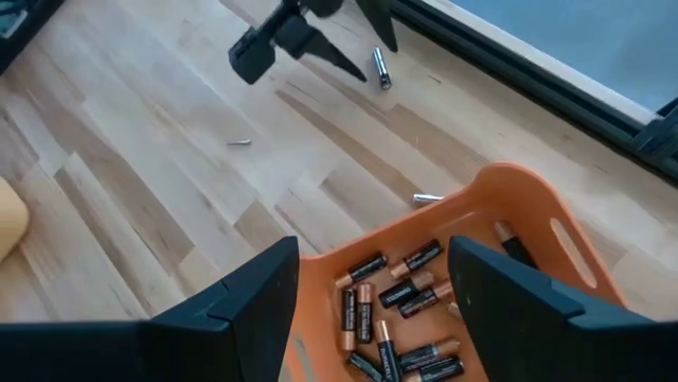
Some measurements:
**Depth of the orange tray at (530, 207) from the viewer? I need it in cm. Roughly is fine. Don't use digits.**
Twenty-four centimetres.

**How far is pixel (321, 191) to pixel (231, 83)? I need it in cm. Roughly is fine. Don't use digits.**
Eighteen centimetres.

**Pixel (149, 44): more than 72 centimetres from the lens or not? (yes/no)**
No.

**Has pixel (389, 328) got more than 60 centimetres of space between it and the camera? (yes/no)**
No.

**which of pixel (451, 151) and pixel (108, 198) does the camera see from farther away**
Pixel (108, 198).

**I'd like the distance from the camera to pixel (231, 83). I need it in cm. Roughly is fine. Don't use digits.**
Forty centimetres.

